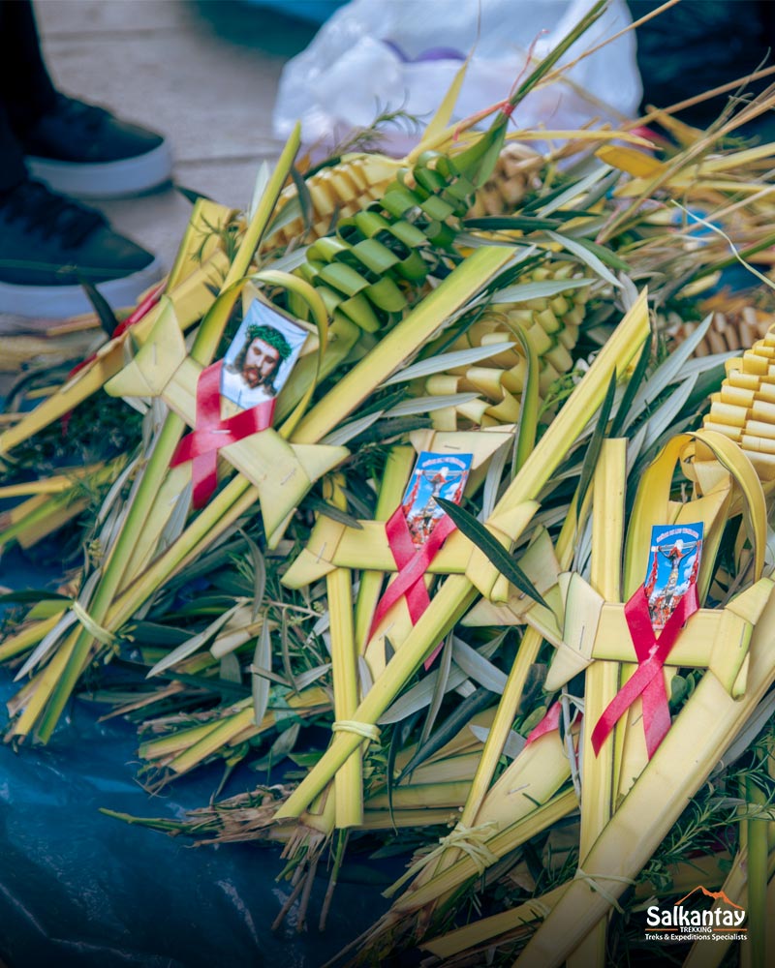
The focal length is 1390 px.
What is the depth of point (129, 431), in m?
0.97
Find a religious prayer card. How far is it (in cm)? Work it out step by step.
Location: (261, 356)
Opposite edges: (237, 406), (280, 313)
Size in pixels = sqrt((280 - 237)**2 + (406 - 313)**2) = 102 px
Real size ~ 6.1 cm
Distance from the camera = focal length * real size / size in pixels = 1390 * 6.1 / 102 = 83.1 cm
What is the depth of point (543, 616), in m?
0.78
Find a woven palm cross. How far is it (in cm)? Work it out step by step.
Location: (243, 455)
Opposite edges: (140, 350), (305, 494)
Size in pixels = sqrt((305 - 140)**2 + (494 - 350)**2) = 219 px
Real size ~ 13.1 cm
Distance from the camera = focal length * real size / size in pixels = 1390 * 13.1 / 219 = 83.1 cm
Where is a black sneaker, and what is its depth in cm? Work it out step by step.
Location: (93, 152)
Opposite edges: (19, 135), (170, 169)
Size in pixels = sqrt((170 - 19)**2 + (169 - 135)**2) = 155 px
Real size ~ 17.1 cm
Distance from the camera = focal length * real size / size in pixels = 1390 * 17.1 / 155 = 153.3 cm
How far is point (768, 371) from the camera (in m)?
0.76
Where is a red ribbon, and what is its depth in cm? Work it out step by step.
Location: (646, 670)
Opposite edges: (596, 755), (691, 585)
Size in pixels = sqrt((691 - 596)**2 + (755 - 585)**2) = 195 px
Real size ~ 10.3 cm
Distance from the camera = focal length * real size / size in pixels = 1390 * 10.3 / 195 = 73.4 cm
